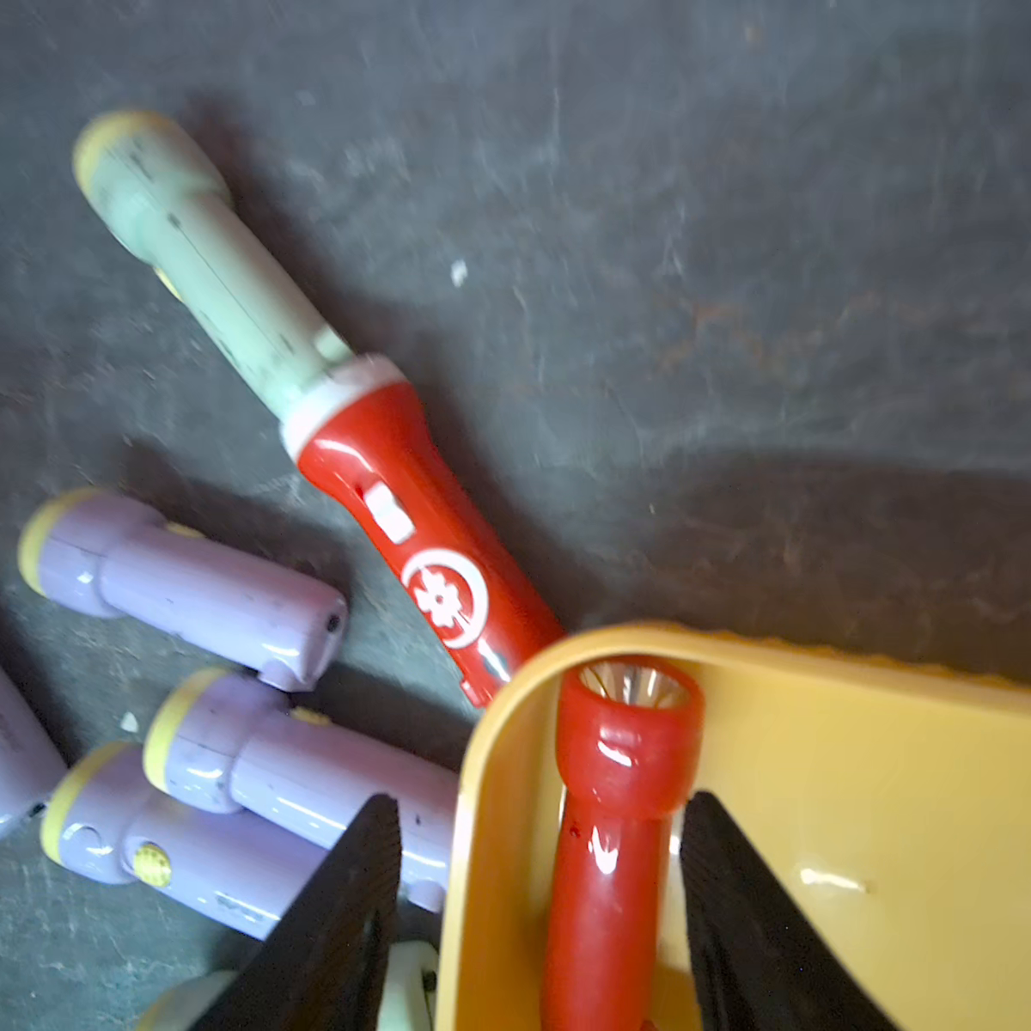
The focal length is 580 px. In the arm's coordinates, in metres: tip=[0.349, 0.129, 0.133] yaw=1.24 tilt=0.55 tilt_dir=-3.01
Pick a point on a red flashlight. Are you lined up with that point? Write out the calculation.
Red flashlight: pixel (630, 706)
Spot straight below the gripper: (602, 701)
Gap right in the image ~ 0.008 m
Gap up in the image ~ -0.002 m
Image right, in the arm's axes = (cos(yaw), sin(yaw)) = (cos(1.24), sin(1.24)) = (0.325, 0.946)
Image up, in the arm's axes = (-sin(yaw), cos(yaw)) = (-0.946, 0.325)
Move = gap right * image right + gap up * image up = 0.008 * (0.325, 0.946) + (-0.002) * (-0.946, 0.325) = (0.004, 0.007) m
Target = tip + move = (0.349, 0.129) + (0.004, 0.007) = (0.353, 0.136) m
Distance to move = sqrt(0.004**2 + 0.007**2) = 0.008 m
Lined up (within 0.02 m)? 0.008 < 0.02, so yes
